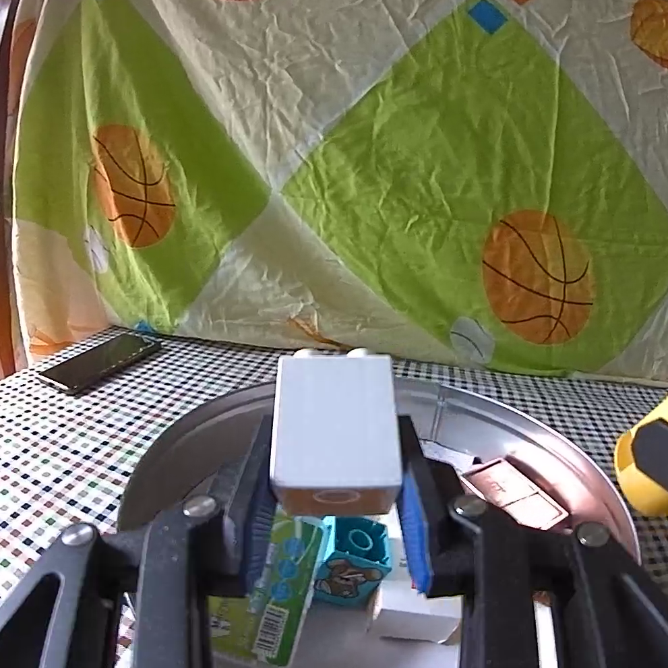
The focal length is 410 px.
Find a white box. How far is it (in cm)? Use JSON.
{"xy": [337, 460], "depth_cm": 9.5}
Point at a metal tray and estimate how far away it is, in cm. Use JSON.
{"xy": [464, 421], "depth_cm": 30.1}
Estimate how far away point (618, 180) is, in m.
0.384
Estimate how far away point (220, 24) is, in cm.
38.9
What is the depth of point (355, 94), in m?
0.402
